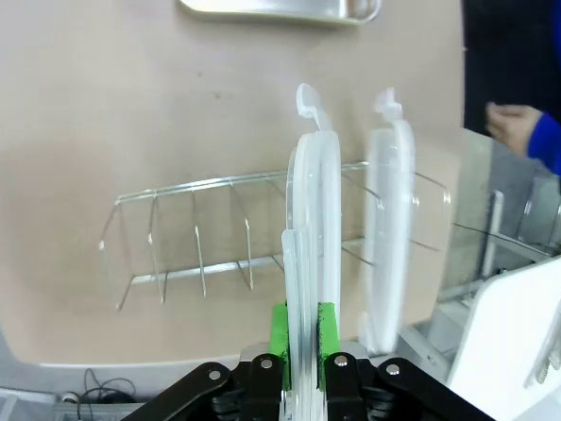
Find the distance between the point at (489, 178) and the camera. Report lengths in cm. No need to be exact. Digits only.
153

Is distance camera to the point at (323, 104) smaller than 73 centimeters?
Yes

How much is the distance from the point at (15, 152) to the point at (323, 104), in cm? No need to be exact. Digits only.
32

